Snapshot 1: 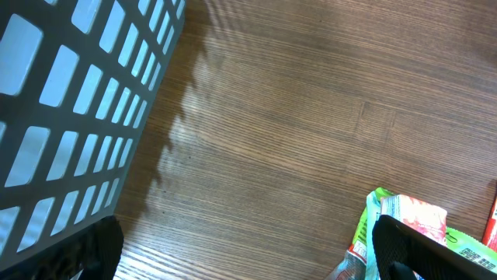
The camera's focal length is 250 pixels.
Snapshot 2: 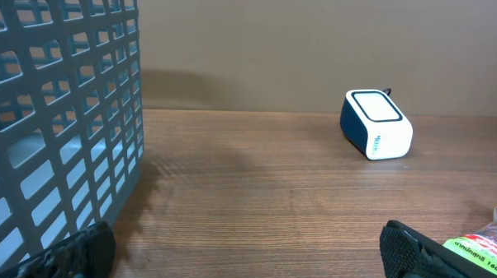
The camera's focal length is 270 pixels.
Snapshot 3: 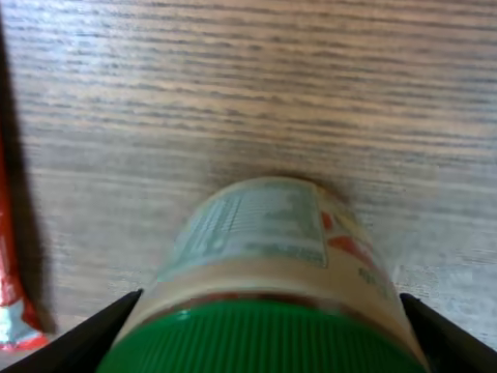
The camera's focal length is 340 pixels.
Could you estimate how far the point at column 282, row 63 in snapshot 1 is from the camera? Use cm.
28.4

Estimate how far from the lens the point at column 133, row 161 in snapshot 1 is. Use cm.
27.3

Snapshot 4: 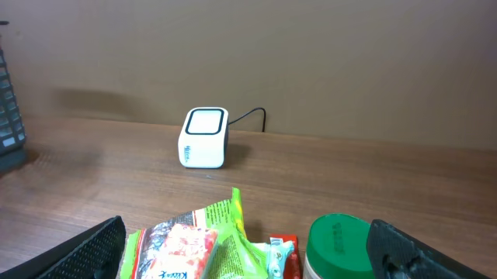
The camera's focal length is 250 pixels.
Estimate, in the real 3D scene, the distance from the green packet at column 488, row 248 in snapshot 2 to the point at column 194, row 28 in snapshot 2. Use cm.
55.7

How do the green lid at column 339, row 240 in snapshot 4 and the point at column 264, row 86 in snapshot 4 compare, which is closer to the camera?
green lid at column 339, row 240 in snapshot 4

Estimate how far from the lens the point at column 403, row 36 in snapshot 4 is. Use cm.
48.7

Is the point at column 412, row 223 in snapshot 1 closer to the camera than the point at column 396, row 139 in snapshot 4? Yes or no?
yes

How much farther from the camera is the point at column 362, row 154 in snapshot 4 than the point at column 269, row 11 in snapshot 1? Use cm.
24.3

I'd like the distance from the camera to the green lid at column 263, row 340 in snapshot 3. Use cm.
5.2

